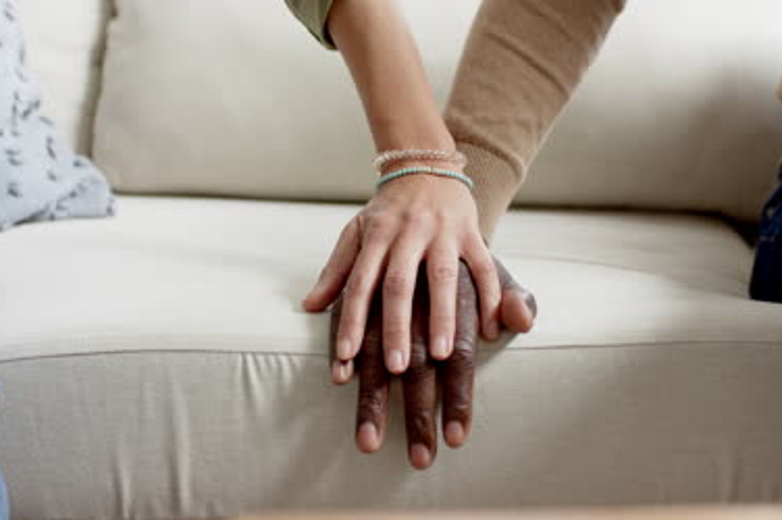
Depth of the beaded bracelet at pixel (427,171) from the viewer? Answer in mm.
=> roughly 1023 millimeters
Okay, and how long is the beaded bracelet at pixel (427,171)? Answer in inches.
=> roughly 2.4 inches
